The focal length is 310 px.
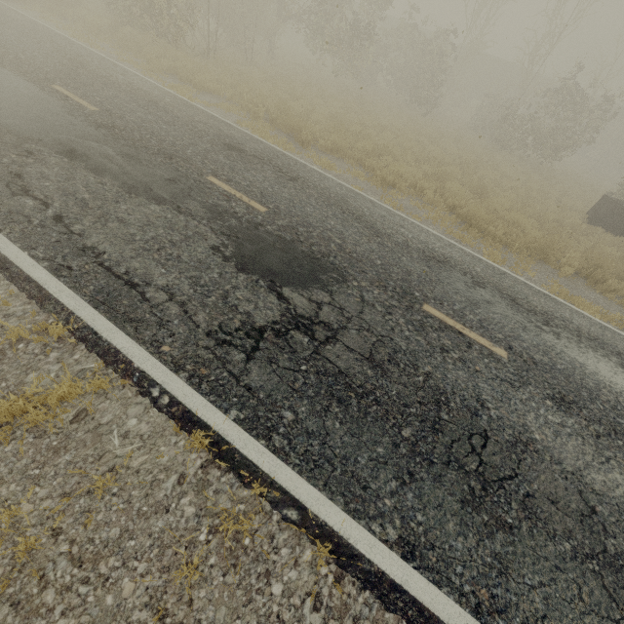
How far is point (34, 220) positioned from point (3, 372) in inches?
94.3

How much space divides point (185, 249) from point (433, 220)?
7.29m

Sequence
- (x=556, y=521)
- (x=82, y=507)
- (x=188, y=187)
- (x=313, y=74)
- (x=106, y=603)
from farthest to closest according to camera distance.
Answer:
1. (x=313, y=74)
2. (x=188, y=187)
3. (x=556, y=521)
4. (x=82, y=507)
5. (x=106, y=603)

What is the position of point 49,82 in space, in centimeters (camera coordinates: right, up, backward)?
(-637, 556, -756)

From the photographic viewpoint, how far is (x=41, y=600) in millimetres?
2102

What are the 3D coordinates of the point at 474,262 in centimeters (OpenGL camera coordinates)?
(387, 117, -743)

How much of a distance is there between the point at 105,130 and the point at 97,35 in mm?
11240

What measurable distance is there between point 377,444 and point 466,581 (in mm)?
1300

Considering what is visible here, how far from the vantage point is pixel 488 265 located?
25.0 ft

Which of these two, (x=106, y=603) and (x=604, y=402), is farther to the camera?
(x=604, y=402)

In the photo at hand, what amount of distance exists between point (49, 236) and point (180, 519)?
398cm

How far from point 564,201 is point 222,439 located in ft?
64.8

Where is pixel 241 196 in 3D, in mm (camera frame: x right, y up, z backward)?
(-1419, 2319, -6262)

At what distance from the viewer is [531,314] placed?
633 centimetres

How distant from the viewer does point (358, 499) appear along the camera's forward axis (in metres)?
2.96

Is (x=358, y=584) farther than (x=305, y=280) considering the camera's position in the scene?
No

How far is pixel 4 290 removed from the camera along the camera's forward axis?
3.59 metres

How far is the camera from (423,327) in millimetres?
4949

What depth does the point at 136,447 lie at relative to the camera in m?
2.88

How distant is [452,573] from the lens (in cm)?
274

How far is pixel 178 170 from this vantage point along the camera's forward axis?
630 cm

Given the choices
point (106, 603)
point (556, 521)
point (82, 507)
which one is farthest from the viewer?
point (556, 521)

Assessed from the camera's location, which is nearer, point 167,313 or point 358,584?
point 358,584
